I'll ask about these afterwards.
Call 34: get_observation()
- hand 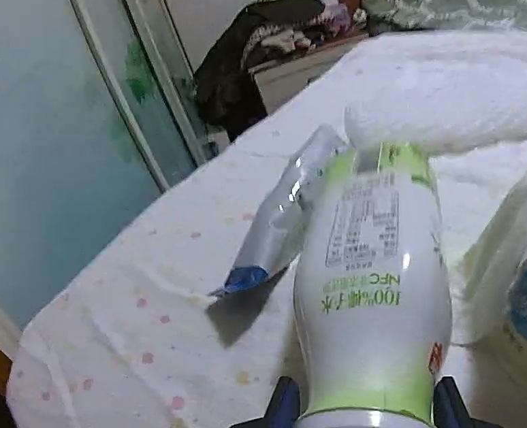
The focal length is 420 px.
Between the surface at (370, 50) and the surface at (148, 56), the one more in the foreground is the surface at (370, 50).
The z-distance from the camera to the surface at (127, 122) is 0.927 metres.
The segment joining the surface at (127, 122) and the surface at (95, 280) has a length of 0.706 metres.
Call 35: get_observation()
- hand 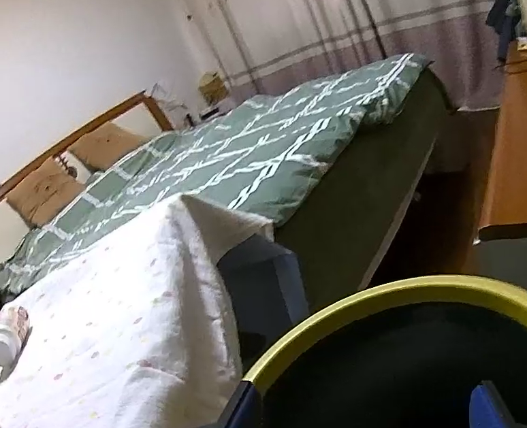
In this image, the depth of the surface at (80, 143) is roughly 2.710 metres.
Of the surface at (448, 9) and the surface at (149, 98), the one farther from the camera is the surface at (149, 98).
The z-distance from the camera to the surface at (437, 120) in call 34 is 0.265 metres.
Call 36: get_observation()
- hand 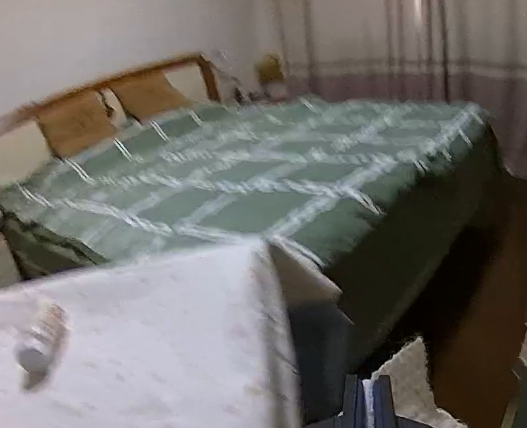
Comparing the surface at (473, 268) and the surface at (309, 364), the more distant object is the surface at (473, 268).
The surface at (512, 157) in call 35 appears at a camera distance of 0.650 metres.
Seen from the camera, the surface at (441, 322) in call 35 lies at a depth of 0.275 metres.
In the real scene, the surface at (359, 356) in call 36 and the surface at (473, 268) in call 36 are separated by 0.979 metres, point to point.
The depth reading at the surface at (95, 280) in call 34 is 0.300 metres.
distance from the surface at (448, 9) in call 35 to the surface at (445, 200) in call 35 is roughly 1.460 metres
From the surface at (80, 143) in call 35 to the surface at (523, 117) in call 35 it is 2.681 metres.
